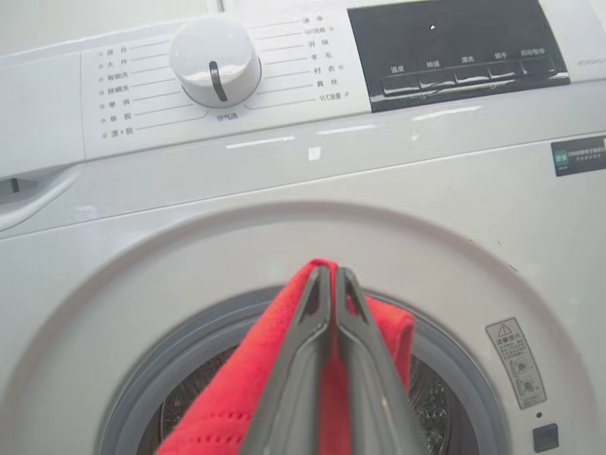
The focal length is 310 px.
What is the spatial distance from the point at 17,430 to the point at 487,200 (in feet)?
1.15

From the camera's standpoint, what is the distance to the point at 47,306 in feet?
0.65

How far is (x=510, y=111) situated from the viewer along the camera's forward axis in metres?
0.20

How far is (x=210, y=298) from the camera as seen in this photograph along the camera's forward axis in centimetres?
20.6

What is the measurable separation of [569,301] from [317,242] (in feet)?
0.61

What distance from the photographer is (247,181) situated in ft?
0.65

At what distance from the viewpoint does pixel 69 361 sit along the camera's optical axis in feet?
0.67

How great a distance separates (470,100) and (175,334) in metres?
0.25

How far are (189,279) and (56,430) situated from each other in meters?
0.14

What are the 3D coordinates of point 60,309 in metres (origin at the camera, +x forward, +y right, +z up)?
(0.199, -0.153, -0.052)

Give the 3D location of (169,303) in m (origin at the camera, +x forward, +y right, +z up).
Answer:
(0.205, -0.087, -0.050)

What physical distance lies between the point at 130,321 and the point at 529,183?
279 millimetres

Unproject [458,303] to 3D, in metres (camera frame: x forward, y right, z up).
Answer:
(0.208, 0.110, -0.054)

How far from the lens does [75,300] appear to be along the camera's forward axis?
20.0cm

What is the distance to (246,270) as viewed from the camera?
0.671ft

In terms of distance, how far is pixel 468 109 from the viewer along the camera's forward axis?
7.93 inches

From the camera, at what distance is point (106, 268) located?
0.20 meters

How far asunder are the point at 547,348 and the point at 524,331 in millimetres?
23
